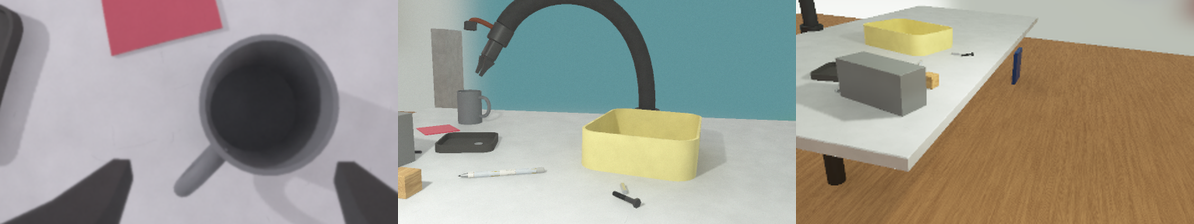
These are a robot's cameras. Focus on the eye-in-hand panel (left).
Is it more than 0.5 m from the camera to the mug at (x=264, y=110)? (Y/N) N
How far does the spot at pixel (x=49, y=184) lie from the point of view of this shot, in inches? approximately 10.5 in
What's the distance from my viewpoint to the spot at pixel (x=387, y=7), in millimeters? approximately 253 mm
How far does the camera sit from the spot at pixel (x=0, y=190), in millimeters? approximately 270 mm
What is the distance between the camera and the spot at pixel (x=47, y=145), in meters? approximately 0.267 m
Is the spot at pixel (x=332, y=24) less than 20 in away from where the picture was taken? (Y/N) Y
